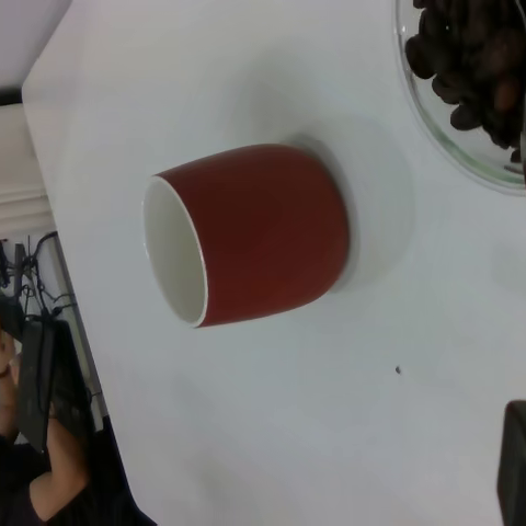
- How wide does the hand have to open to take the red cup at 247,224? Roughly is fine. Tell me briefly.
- 0.11 m
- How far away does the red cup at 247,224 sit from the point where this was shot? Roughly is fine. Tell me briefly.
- About 0.32 m from the camera.
